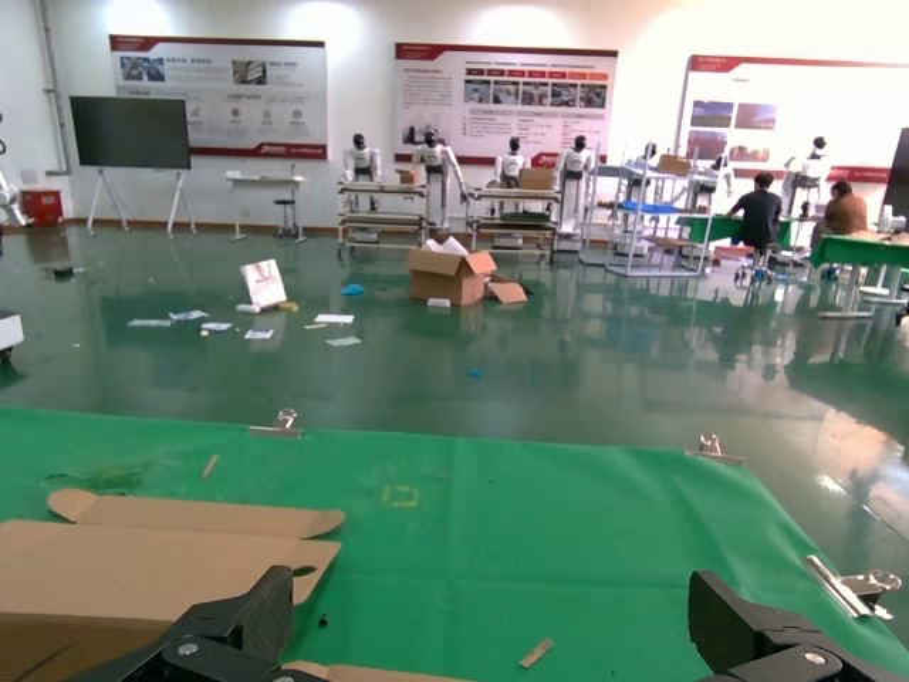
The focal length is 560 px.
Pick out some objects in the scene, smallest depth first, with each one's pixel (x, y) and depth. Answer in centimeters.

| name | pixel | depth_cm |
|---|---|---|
| brown cardboard box | [95, 588] | 42.0 |
| metal binder clip | [859, 596] | 50.3 |
| metal binder clip | [283, 424] | 79.3 |
| brown cardboard box | [459, 279] | 422.3 |
| brown cardboard box | [668, 164] | 604.2 |
| white humanoid robot | [808, 174] | 620.1 |
| red box | [44, 208] | 639.2 |
| black monitor | [110, 131] | 647.1 |
| white humanoid robot | [439, 161] | 670.1 |
| white humanoid robot | [575, 165] | 670.6 |
| white humanoid robot | [361, 161] | 671.4 |
| brown cardboard box | [530, 178] | 672.8 |
| white humanoid robot | [509, 165] | 672.9 |

